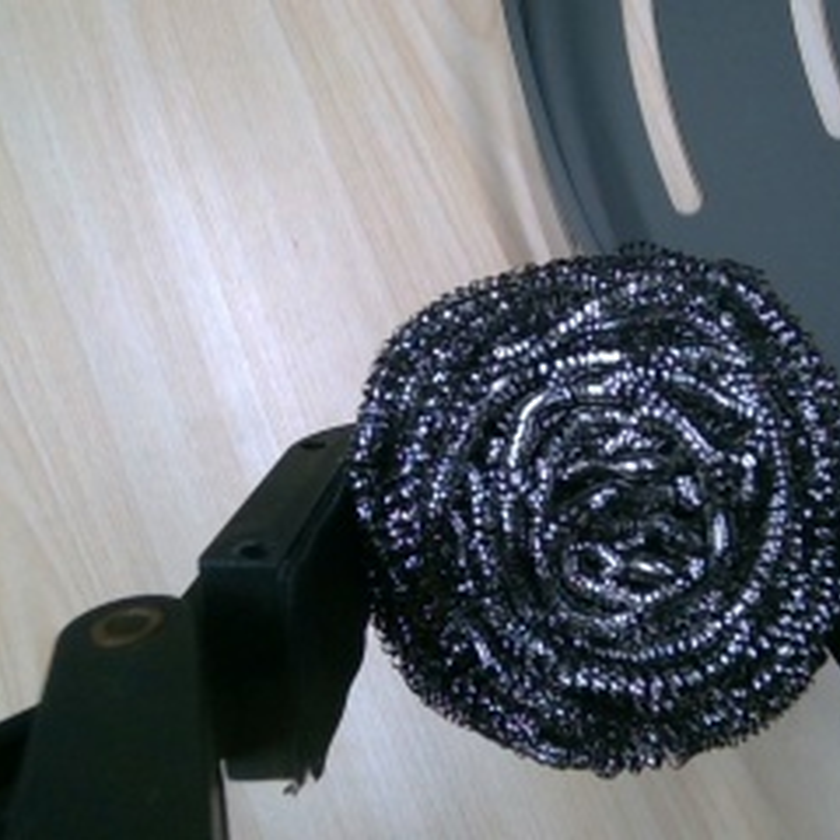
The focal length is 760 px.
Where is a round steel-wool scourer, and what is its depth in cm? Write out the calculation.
Location: (610, 477)
Endpoints: (574, 259), (655, 763)
Apparent size = √((655 − 574)² + (763 − 259)²) = 510 px
Physical size ≈ 4.8 cm
Depth = focal length × physical size / apparent size = 760 × 4.8 / 510 = 7.2 cm
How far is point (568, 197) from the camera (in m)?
0.187
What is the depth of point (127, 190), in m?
0.202
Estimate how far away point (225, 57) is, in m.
0.201
